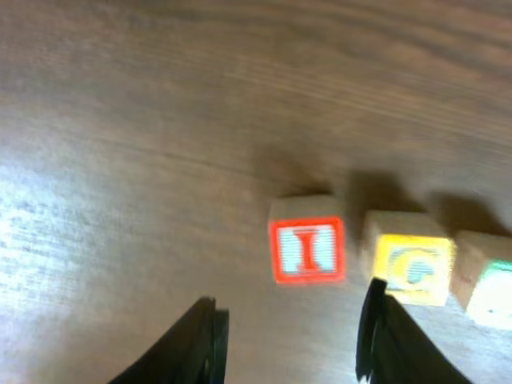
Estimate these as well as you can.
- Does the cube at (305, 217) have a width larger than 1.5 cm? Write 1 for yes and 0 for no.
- 1
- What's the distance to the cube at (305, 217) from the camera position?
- approximately 5.7 in
